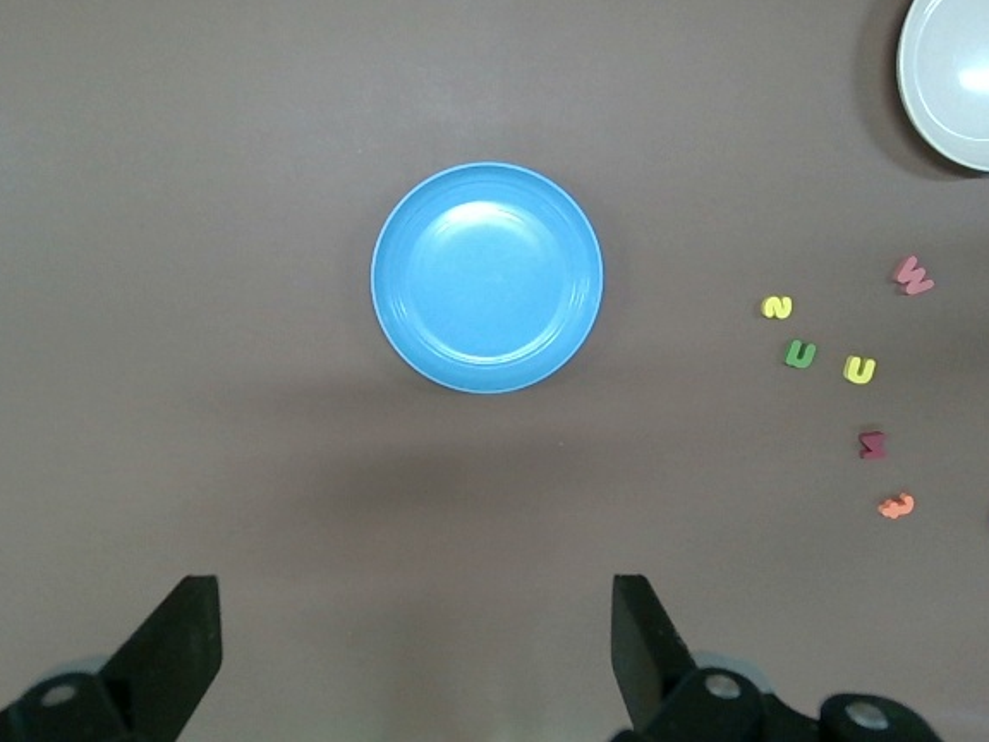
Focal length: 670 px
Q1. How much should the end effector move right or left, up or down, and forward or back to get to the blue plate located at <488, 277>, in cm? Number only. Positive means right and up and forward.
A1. (3.4, 7.7, 43.3)

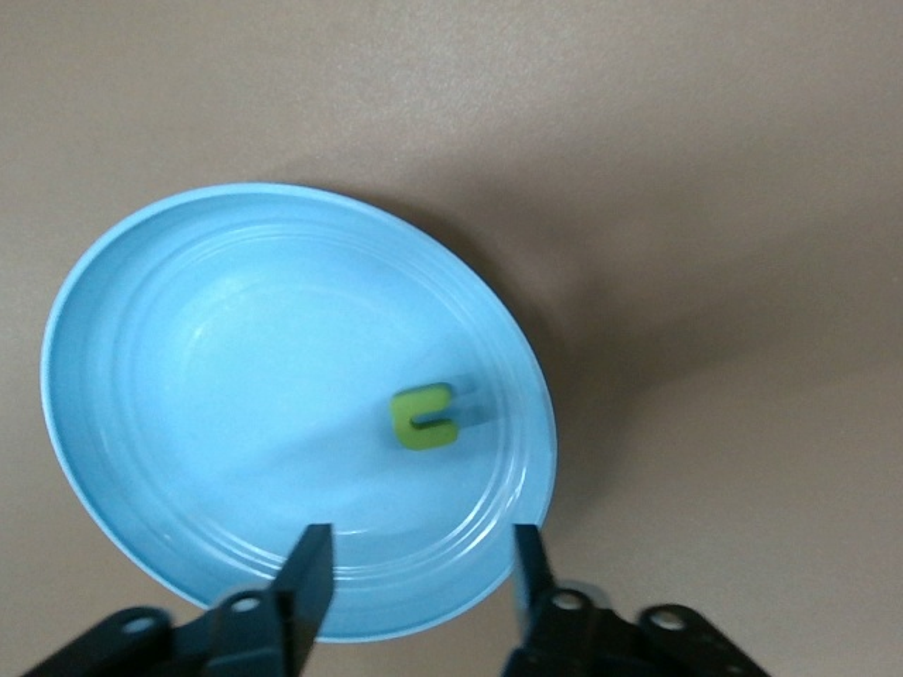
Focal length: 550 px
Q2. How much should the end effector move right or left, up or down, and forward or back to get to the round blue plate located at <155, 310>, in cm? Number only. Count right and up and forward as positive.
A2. (-10.7, 7.1, 5.5)

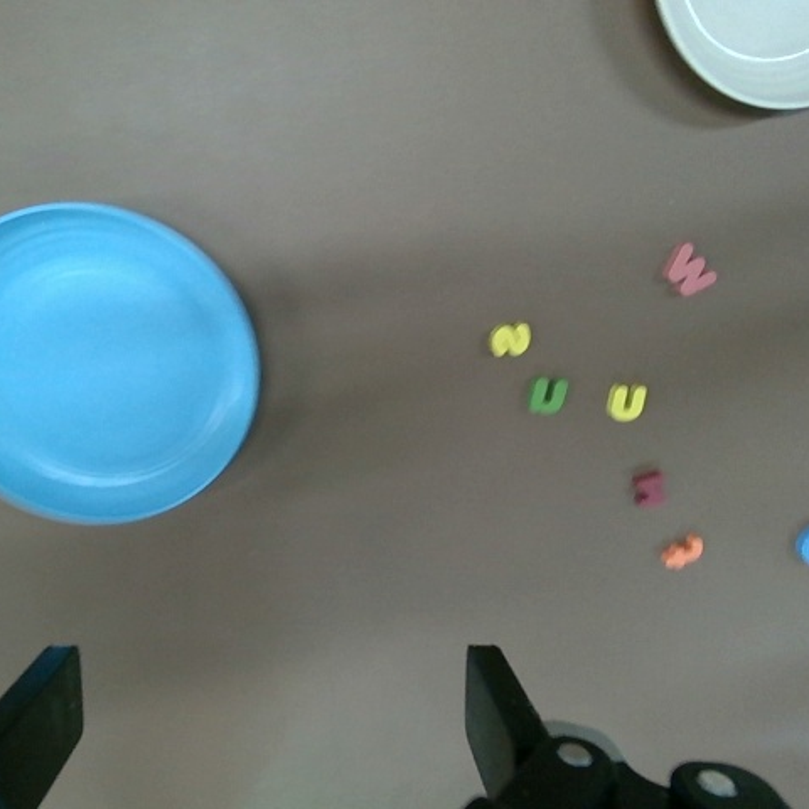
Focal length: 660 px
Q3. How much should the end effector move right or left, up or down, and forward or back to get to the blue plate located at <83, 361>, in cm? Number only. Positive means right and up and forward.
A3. (-13.5, 7.2, 24.8)

